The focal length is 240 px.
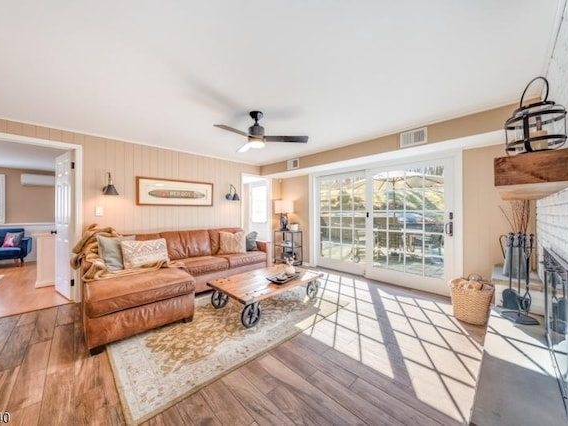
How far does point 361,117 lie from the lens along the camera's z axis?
2788 millimetres

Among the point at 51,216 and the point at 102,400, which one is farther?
the point at 51,216

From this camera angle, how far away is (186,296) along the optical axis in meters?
2.49

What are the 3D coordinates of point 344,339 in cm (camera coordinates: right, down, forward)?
(55, 117, 224)

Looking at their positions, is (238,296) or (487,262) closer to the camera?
(238,296)

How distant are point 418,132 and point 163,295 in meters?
3.46

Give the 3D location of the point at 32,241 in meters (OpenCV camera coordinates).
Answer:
(-6.06, 0.68, 5.51)

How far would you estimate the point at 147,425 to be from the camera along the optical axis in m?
1.33

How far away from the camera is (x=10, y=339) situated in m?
2.16

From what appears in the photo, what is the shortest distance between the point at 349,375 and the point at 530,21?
2.52 metres

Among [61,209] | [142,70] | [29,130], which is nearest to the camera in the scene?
[142,70]

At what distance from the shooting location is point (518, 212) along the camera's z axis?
9.20 ft

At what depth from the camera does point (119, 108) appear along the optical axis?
8.04 ft

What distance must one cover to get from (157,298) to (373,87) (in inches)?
111

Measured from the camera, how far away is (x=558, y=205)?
1.47m

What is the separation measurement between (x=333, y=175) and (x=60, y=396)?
448 centimetres

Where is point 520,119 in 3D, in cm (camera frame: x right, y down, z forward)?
(123, -49, 129)

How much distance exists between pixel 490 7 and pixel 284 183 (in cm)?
448

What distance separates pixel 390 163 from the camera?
3.88 meters

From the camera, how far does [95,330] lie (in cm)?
195

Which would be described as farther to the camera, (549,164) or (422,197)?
(422,197)

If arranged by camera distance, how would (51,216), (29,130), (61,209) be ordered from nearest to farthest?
(29,130)
(61,209)
(51,216)

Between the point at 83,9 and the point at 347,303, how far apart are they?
3.45m
